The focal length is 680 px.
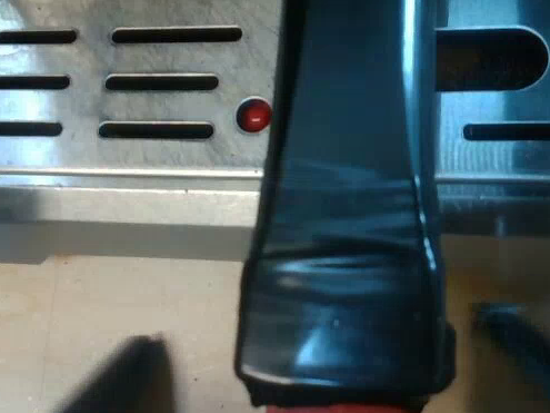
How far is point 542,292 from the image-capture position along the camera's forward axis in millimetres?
225

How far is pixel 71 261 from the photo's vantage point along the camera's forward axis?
26.7 cm

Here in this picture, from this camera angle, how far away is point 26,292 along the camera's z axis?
0.268 meters

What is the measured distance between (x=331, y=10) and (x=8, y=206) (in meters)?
0.157

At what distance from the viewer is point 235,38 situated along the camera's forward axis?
0.211 metres

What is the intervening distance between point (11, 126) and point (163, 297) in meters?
0.080

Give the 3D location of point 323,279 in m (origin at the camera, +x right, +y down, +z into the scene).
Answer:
(0.006, 0.009, 0.082)

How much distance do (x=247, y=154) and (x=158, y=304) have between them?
8.3cm

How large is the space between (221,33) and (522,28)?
0.089 meters

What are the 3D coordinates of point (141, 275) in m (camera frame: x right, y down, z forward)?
(-0.050, 0.026, 0.259)

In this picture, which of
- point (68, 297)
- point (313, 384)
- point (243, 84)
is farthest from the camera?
point (68, 297)

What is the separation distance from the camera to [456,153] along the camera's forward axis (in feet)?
0.607

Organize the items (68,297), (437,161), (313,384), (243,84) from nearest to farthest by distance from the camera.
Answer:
(313,384) → (437,161) → (243,84) → (68,297)

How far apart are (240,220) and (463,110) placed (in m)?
0.071

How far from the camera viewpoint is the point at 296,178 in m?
0.086

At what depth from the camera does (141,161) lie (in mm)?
207

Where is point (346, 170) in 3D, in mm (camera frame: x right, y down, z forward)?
(9, -4, 85)

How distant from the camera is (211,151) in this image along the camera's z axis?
0.203m

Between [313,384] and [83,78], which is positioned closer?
[313,384]

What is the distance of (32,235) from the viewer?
0.739ft

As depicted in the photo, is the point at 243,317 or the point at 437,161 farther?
the point at 437,161

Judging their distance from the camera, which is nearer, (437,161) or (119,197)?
(437,161)

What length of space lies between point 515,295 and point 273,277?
16.6cm
